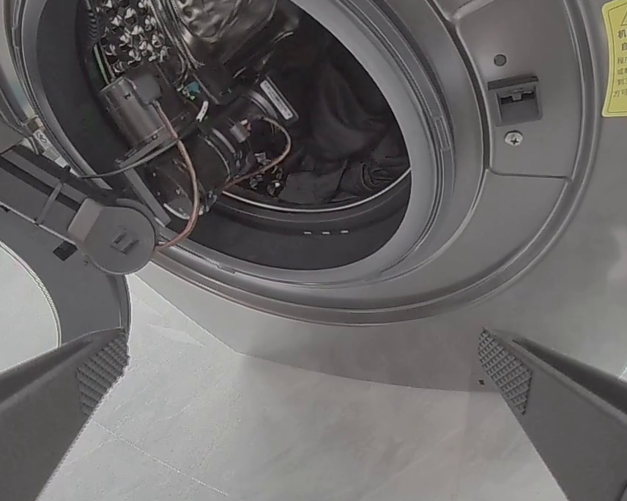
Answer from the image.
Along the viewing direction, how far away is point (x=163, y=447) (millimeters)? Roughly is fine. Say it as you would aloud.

Six hundred sixty-nine millimetres

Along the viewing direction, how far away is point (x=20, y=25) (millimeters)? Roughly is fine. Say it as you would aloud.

One hundred eighty millimetres

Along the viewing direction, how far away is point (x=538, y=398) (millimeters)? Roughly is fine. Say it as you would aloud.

Eighty-three millimetres

